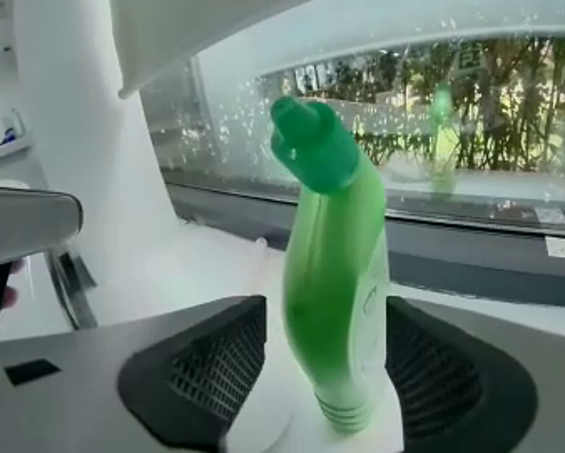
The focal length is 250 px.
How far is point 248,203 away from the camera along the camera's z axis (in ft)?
1.639

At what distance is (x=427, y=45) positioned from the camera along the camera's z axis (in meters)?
0.270

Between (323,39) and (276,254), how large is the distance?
0.375m

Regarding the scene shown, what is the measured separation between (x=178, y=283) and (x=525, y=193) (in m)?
0.562

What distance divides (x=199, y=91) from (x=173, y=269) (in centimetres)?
47.0

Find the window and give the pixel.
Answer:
(482, 119)

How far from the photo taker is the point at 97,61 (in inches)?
13.61

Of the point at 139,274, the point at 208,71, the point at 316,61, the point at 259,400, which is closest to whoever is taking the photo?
the point at 259,400

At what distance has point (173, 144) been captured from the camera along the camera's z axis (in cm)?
76.4

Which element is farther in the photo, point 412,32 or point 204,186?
point 204,186

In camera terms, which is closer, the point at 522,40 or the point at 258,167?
the point at 522,40

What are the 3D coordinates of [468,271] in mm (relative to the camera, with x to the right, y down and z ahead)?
(213, 62, 254)

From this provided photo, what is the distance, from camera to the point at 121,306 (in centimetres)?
39.8

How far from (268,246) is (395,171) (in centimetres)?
25.0

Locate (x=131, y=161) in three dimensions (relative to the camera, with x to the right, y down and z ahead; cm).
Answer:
(-29.8, -11.5, 45.2)

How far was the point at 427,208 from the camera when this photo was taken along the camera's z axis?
0.327m

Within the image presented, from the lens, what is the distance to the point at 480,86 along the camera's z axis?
0.254m

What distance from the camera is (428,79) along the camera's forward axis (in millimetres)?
294
